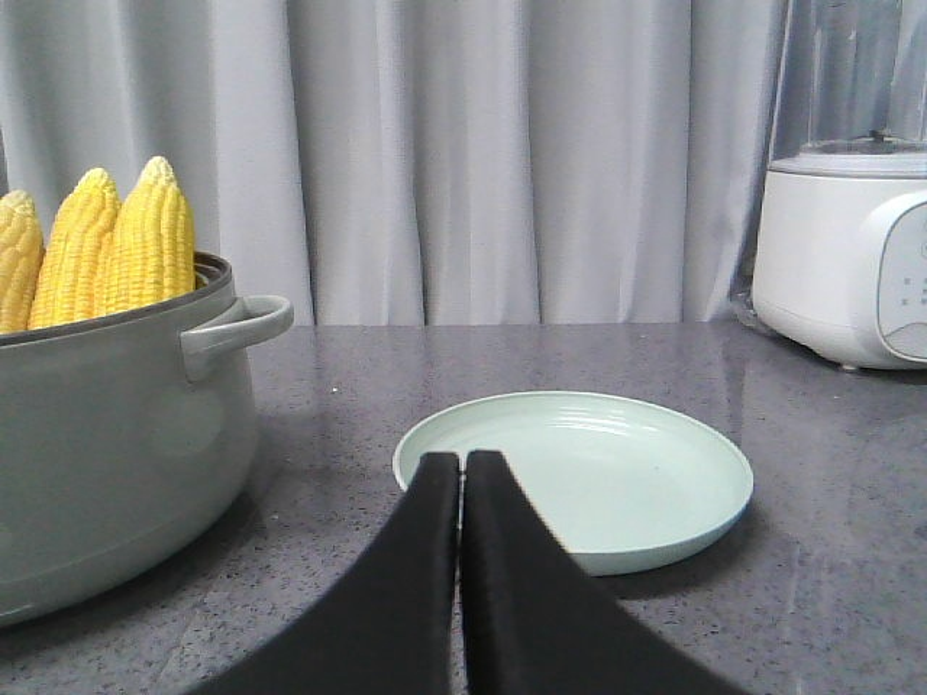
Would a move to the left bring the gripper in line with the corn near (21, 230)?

yes

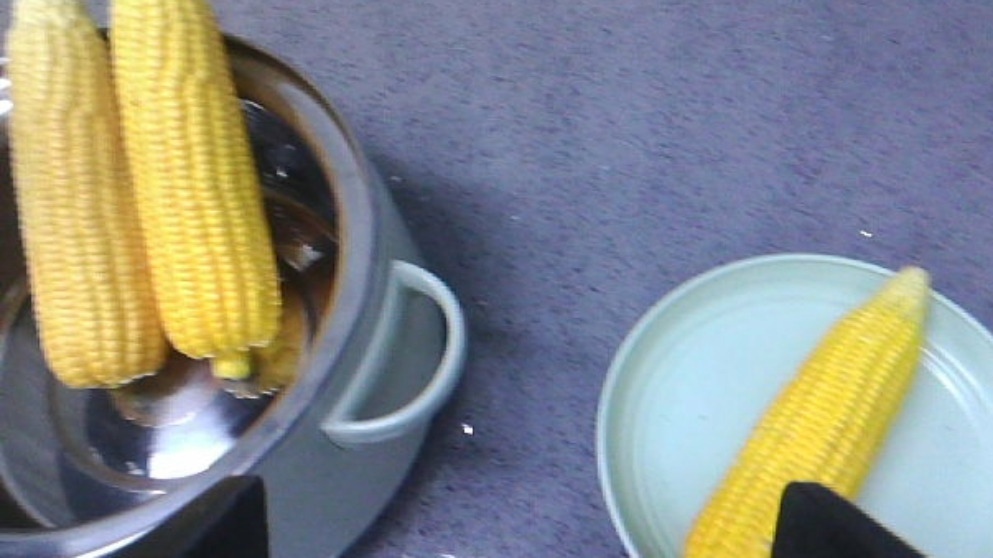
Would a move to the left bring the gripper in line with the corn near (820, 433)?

no

